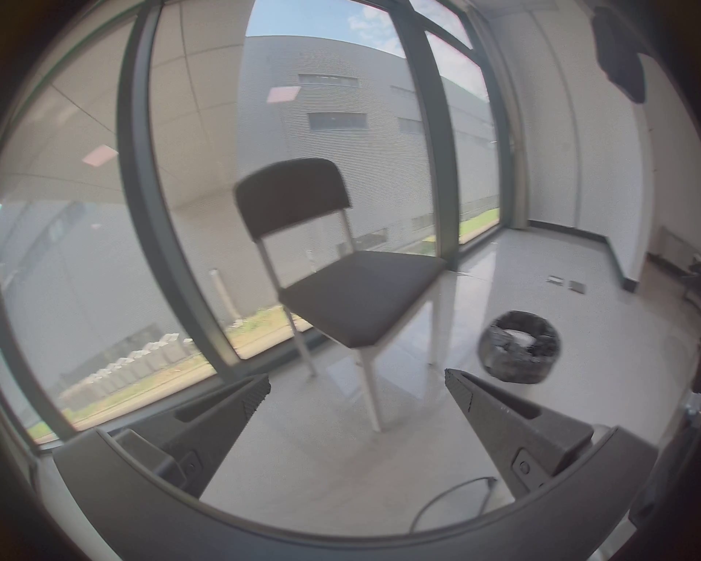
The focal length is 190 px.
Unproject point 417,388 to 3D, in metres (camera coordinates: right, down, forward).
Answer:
(0.246, 0.387, 0.607)

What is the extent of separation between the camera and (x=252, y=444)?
487 millimetres

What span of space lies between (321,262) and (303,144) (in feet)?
1.732

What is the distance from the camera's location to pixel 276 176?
1.571 ft

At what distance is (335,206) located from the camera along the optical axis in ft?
2.074

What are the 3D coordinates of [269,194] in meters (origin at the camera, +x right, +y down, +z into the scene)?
(-0.224, -0.242, 0.477)

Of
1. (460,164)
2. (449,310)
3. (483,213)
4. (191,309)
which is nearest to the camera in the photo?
(191,309)

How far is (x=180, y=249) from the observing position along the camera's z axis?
0.546 meters

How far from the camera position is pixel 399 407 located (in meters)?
0.559

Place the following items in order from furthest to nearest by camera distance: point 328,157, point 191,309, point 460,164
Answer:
point 460,164 > point 328,157 > point 191,309

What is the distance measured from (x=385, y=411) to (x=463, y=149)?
180.1 centimetres

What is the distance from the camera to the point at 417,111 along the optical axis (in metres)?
0.894

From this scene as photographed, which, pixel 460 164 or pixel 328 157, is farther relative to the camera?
pixel 460 164

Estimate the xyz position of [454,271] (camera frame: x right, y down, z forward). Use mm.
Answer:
(753, -72, 1258)

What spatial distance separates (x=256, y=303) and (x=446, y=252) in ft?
4.122

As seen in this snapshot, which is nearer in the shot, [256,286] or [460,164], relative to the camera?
[256,286]

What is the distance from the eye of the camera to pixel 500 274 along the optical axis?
43.21 inches

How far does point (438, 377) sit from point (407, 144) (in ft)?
3.964

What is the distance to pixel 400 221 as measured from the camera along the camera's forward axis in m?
1.073

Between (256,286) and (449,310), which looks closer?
(256,286)

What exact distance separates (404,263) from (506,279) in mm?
1025

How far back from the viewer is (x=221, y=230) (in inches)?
24.60

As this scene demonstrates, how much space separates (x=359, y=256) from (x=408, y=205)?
65.4 cm
